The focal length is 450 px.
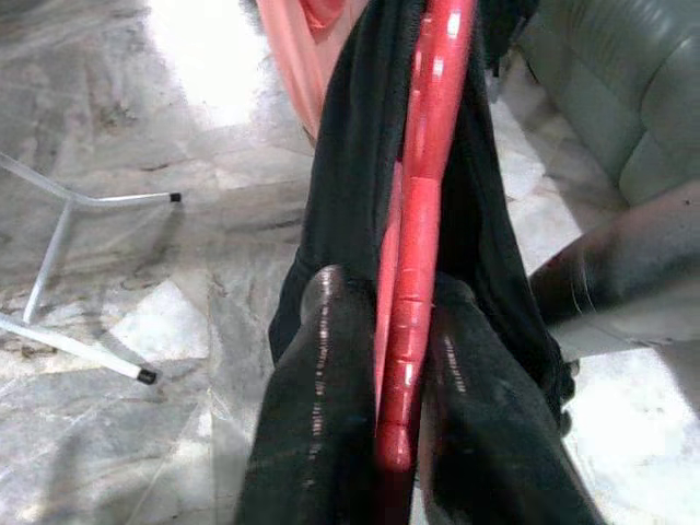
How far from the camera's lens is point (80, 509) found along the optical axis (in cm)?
76.6

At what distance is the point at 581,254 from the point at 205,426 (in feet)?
2.453

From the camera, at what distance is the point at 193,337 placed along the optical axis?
0.931 m

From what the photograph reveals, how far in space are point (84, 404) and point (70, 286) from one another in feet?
1.012

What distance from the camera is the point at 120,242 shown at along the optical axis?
109.3 cm

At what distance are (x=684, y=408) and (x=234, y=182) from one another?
1116mm

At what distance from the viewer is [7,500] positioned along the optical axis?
78.2 cm

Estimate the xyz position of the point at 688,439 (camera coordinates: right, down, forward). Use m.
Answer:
(0.594, 0.310, 0.769)

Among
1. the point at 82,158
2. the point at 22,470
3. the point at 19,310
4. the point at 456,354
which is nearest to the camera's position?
the point at 456,354

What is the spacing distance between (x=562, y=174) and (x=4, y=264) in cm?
142.6

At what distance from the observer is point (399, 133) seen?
7.7 centimetres

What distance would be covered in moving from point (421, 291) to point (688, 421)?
975 millimetres

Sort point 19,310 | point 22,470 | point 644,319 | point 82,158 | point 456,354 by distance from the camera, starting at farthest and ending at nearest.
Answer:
point 82,158 → point 19,310 → point 22,470 → point 644,319 → point 456,354

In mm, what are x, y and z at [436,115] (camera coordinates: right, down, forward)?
(13, -22, 66)

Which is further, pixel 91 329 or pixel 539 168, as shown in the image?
pixel 539 168

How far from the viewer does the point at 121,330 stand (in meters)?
0.952

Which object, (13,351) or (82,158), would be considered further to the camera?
(82,158)

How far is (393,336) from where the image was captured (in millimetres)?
66

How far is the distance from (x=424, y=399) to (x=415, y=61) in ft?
0.171

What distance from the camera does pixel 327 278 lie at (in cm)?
7.4

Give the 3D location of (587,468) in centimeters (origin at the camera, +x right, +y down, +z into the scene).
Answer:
(41.0, 35.8, 75.8)

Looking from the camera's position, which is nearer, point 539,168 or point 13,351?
point 13,351

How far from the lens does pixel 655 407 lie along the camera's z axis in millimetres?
803
